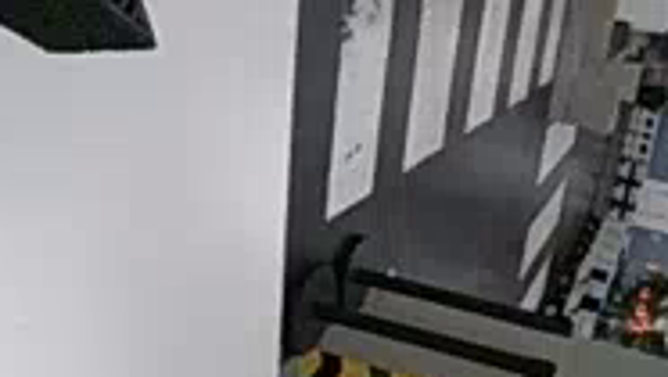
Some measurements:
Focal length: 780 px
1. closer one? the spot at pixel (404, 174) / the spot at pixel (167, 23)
The spot at pixel (167, 23).
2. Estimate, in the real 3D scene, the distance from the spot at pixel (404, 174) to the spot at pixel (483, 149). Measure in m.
1.35 metres.
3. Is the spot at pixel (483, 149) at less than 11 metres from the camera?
Yes.
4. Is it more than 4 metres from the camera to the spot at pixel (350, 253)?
No.
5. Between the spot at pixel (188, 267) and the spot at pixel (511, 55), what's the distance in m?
4.43 metres.
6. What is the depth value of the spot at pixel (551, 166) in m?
7.36 metres.
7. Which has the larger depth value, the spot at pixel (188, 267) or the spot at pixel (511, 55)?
The spot at pixel (511, 55).
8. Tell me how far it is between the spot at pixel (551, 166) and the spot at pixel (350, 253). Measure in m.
4.83 metres.
